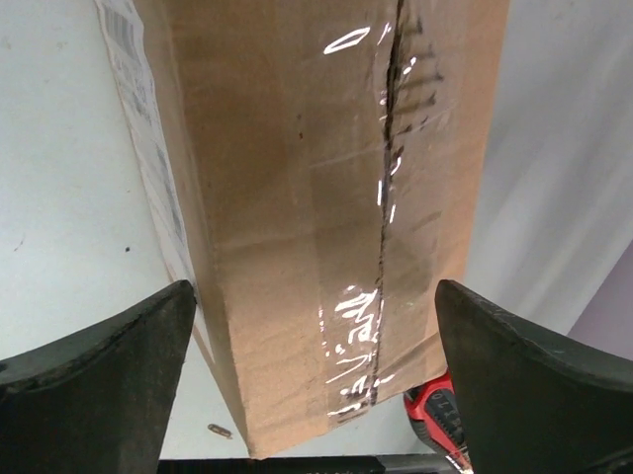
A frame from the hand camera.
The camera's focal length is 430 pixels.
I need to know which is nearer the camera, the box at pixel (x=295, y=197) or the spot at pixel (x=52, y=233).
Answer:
the box at pixel (x=295, y=197)
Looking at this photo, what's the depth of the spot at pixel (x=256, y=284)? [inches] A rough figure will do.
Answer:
5 in
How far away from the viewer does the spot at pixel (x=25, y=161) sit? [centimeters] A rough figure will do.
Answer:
17 cm
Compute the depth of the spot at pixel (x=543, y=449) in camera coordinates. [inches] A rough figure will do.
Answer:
3 in
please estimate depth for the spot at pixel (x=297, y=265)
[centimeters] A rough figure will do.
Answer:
12 cm
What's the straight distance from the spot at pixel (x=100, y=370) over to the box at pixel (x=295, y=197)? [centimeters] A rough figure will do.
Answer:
6 cm
